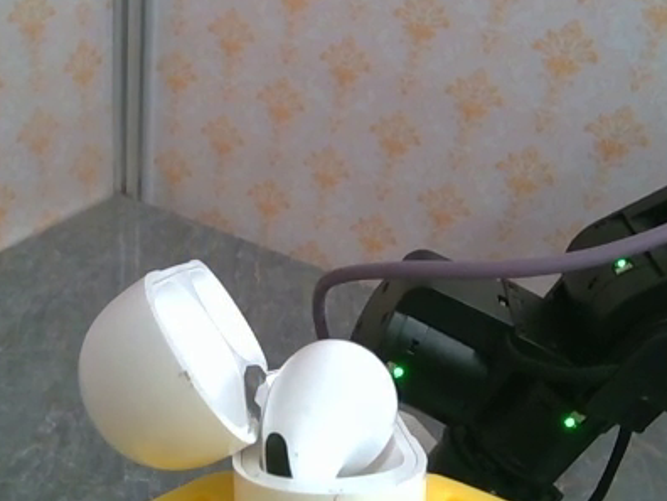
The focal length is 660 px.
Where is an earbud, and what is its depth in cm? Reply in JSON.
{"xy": [330, 404], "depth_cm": 7.1}
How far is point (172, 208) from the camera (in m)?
0.89
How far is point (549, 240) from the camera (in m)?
0.69
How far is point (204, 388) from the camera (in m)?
0.06
